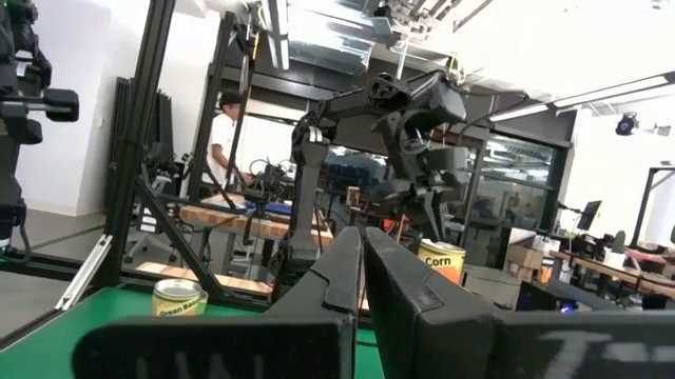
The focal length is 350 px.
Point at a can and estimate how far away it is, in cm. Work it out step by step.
Location: (176, 294)
Opposite edges: (153, 297), (201, 297)
Size in the image = 201 - 153 = 48 px
Real size ≈ 6.3 cm
Distance from the camera = focal length * real size / size in the image = 350 * 6.3 / 48 = 45.9 cm
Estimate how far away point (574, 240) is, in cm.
131.9
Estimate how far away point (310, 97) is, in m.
1.58
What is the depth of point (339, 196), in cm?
172.8
